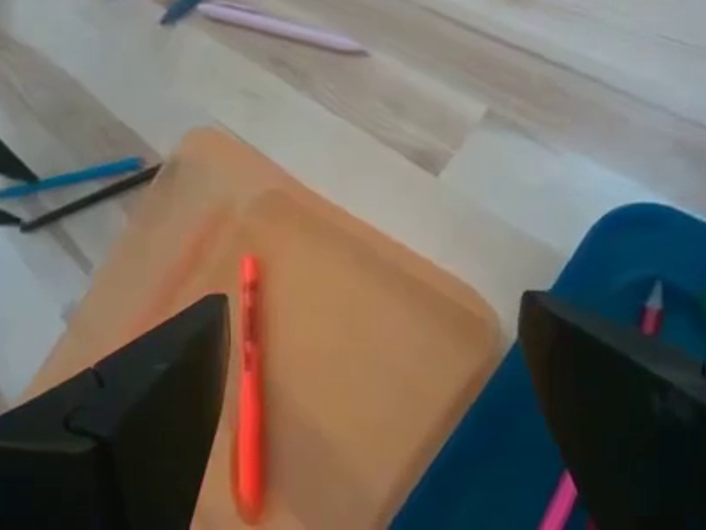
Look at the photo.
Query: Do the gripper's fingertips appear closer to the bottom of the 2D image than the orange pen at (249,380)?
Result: no
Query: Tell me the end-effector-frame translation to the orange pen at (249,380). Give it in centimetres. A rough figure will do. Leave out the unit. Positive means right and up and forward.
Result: (-5, -14, 16)
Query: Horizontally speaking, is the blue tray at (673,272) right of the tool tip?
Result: yes
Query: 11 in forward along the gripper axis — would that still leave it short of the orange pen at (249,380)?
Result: no
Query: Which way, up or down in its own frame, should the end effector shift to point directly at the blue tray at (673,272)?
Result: down
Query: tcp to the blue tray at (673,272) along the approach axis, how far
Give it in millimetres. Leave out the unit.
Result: 89
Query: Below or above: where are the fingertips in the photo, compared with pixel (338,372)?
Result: above
